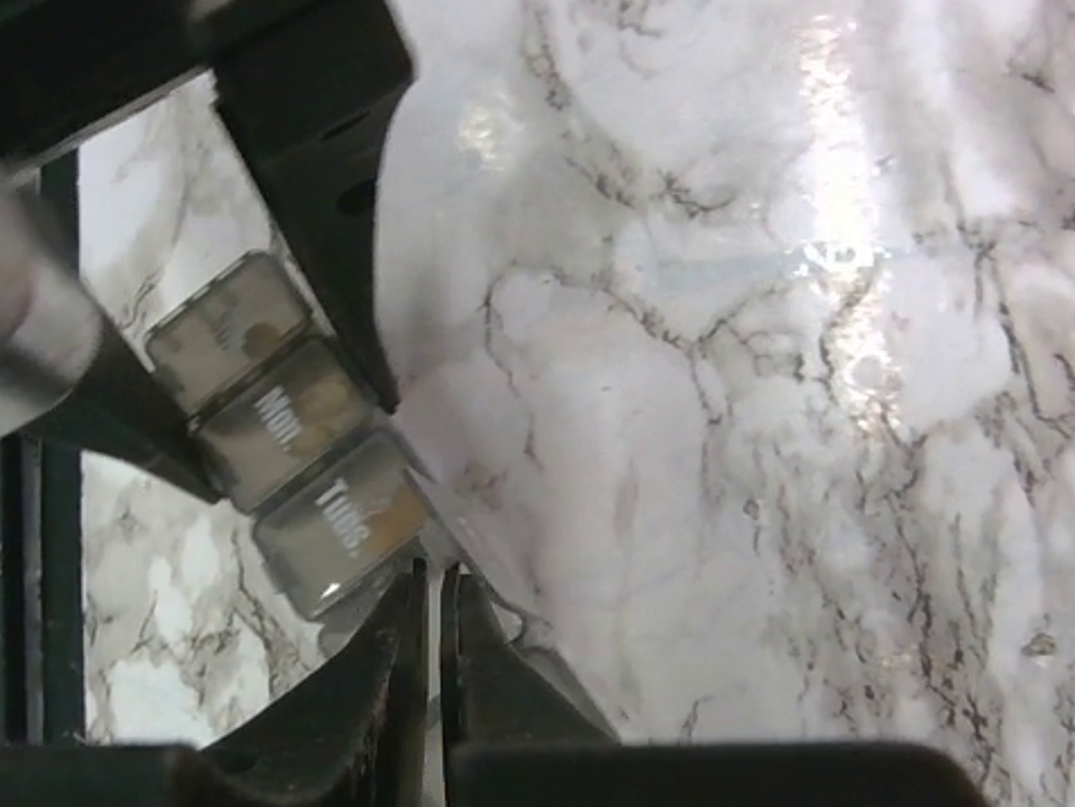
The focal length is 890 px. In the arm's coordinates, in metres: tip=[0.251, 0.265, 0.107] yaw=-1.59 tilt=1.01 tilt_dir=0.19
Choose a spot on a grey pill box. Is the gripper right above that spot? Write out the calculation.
Grey pill box: at (229, 328)
Going straight down, the gripper lands at: (565, 585)
Gap right in the picture ≈ -0.064 m
Gap up in the picture ≈ 0.061 m
Picture right, in the arm's axes = (cos(yaw), sin(yaw)) = (cos(-1.59), sin(-1.59)) = (-0.019, -1.000)
Picture up, in the arm's axes = (-sin(yaw), cos(yaw)) = (1.000, -0.019)
Move = gap right × picture right + gap up × picture up = -0.064 × (-0.019, -1.000) + 0.061 × (1.000, -0.019) = (0.062, 0.063) m
Goal = tip + move = (0.251, 0.265) + (0.062, 0.063) = (0.313, 0.328) m
Length of the move = √(0.062² + 0.063²) = 0.088 m
Lined up (within 0.02 m)? 0.088 ≥ 0.02, so no
